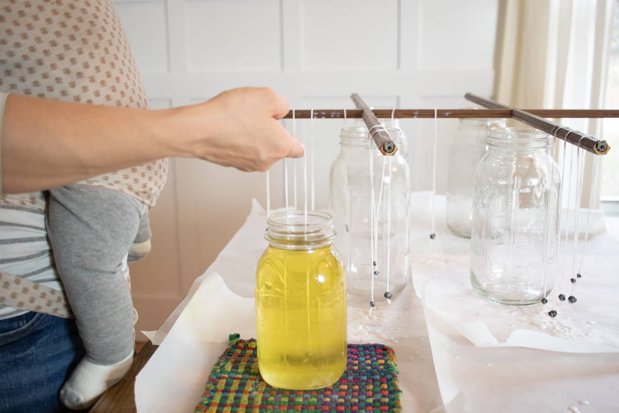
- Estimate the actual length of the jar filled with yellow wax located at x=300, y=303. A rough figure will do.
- Roughly 176 millimetres.
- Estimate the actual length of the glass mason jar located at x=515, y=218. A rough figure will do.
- Roughly 221 millimetres.
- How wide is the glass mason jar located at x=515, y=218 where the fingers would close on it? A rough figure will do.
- Roughly 107 millimetres.
